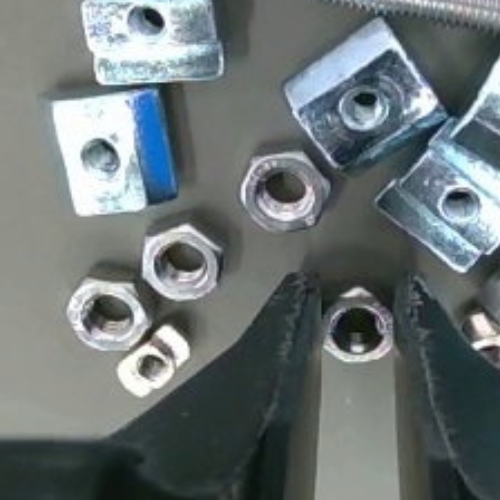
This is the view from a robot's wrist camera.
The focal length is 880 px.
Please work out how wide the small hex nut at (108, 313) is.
0.013 m
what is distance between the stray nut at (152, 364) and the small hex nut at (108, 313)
0.012 m
